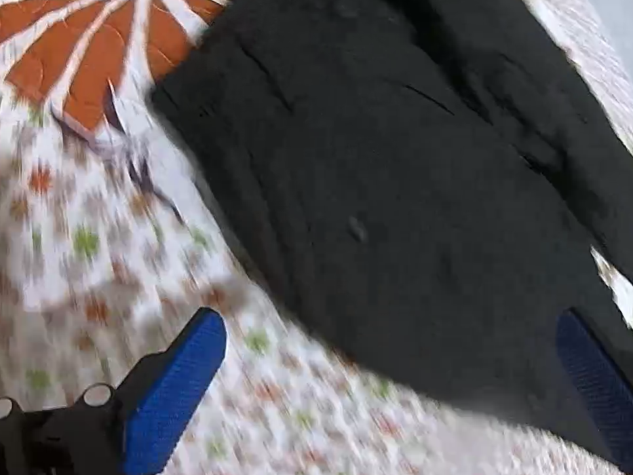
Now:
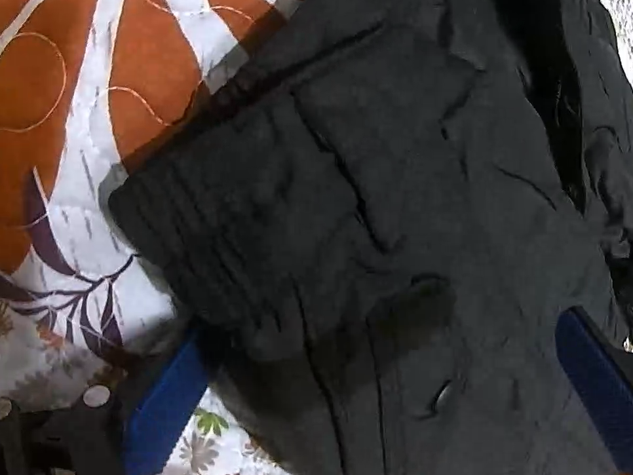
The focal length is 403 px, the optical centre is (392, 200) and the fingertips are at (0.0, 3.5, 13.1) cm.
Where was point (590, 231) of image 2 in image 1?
[501, 136]
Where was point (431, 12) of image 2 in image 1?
out of view
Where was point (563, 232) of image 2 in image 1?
[464, 131]
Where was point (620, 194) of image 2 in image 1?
[526, 106]
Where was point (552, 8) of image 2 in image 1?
out of view
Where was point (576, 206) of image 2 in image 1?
[480, 115]
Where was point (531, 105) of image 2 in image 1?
[415, 44]
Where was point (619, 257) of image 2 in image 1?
[545, 163]
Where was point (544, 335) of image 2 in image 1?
[467, 217]
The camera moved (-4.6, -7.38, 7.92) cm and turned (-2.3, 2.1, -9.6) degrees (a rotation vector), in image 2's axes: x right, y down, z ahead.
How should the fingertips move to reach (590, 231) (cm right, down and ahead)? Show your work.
Same point in image 1: (501, 136)
Lens distortion: too large to triangulate
Depth by eye ≈ 25.4 cm
Right of the camera ≈ 13.7 cm
Down from the camera ≈ 2.2 cm
From the fingertips = (right, down, depth) - fingertips = (13.7, 2.2, 25.4) - (0.0, 3.5, 13.1) = (13.7, -1.3, 12.3) cm
If I closed now, would that point be between the fingertips? no
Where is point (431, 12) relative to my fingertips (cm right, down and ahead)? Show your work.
Same point in image 1: out of view, so can't triangulate
Depth by eye ≈ 13.9 cm
Right of the camera ≈ 1.5 cm
Down from the camera ≈ -7.1 cm
From the fingertips = (right, down, depth) - fingertips = (1.5, -7.1, 13.9) - (0.0, 3.5, 13.1) = (1.5, -10.6, 0.8) cm
If I closed now, would that point be between the fingertips? no
